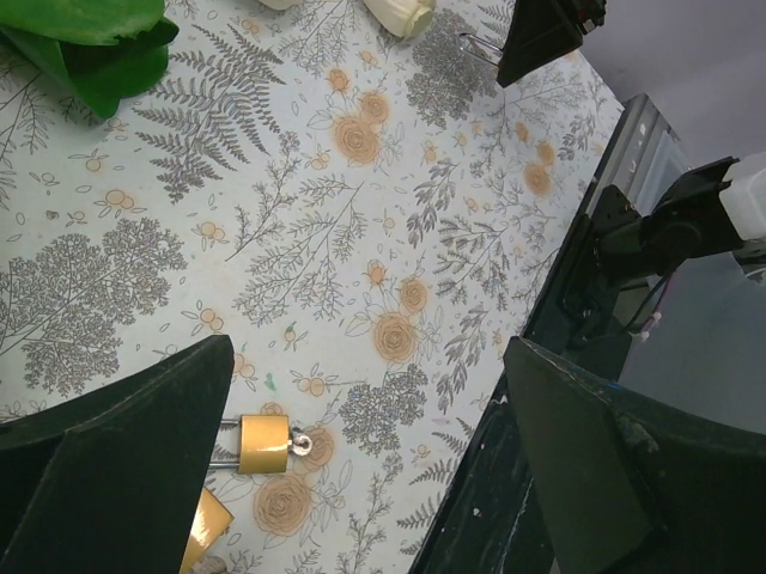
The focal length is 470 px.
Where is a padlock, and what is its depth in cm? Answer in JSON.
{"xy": [267, 439], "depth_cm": 30.1}
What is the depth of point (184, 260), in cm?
31.3
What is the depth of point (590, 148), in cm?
57.1
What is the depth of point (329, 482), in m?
0.329
